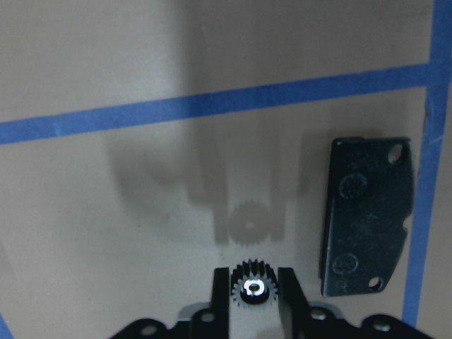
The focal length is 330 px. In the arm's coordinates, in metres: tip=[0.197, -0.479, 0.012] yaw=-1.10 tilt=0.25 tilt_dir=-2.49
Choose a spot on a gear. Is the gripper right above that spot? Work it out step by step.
Gear: pixel (253, 279)
Going straight down, the gripper lands at: (253, 288)
Gap right in the image: about 0.000 m
Gap up in the image: about 0.008 m
Image right, in the arm's axes = (cos(yaw), sin(yaw)) = (cos(-1.10), sin(-1.10)) = (0.454, -0.891)
Image up, in the arm's axes = (-sin(yaw), cos(yaw)) = (0.891, 0.454)
Move = gap right * image right + gap up * image up = 0.000 * (0.454, -0.891) + 0.008 * (0.891, 0.454) = (0.007, 0.004) m
Goal = tip + move = (0.197, -0.479) + (0.007, 0.004) = (0.204, -0.475) m
Distance to move = sqrt(0.007^2 + 0.004^2) = 0.008 m
Lined up (within 0.02 m)? 0.008 < 0.02, so yes
